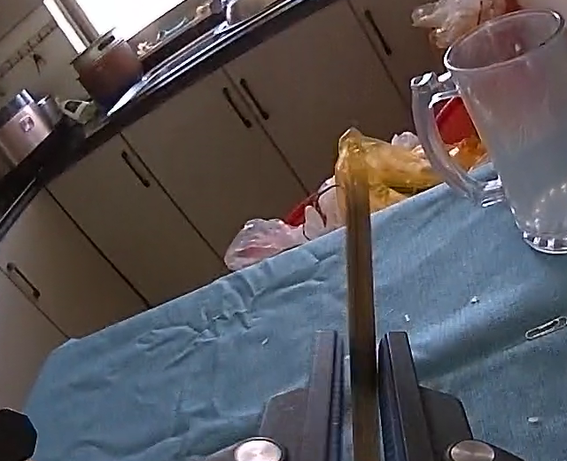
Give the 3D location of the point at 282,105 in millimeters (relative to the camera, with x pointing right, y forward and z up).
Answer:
(-7, 1417, 328)

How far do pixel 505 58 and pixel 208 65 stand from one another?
1.16 meters

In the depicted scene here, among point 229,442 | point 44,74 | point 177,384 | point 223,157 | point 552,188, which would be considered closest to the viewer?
point 552,188

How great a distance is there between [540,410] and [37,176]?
5.462 feet

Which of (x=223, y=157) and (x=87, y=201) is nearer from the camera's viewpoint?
(x=223, y=157)

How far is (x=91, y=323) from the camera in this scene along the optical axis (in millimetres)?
1596

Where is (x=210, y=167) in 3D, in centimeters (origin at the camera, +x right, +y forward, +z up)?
(-21.0, 154.3, 17.6)

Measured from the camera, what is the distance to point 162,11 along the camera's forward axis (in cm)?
191.2

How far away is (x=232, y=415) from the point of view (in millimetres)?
402

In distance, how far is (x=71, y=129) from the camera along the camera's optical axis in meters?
1.84

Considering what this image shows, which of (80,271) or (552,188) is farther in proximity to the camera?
(80,271)

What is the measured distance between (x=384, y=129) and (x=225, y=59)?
1.520 feet

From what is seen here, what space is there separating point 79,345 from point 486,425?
20.54 inches

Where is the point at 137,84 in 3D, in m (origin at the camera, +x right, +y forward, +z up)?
(-0.497, 1.739, 0.480)

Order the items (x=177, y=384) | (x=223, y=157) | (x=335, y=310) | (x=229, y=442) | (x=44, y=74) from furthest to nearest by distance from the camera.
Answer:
(x=44, y=74) > (x=223, y=157) > (x=177, y=384) > (x=335, y=310) > (x=229, y=442)

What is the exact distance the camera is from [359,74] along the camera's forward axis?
1345mm

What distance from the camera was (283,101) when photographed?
4.625 feet

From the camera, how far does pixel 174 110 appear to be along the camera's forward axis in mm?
1454

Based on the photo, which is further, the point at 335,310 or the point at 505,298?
the point at 335,310

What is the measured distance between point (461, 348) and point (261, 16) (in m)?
1.23

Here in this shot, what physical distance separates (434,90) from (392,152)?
47.9 cm

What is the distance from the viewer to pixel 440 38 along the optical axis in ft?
3.51

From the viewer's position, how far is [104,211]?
1.66 meters
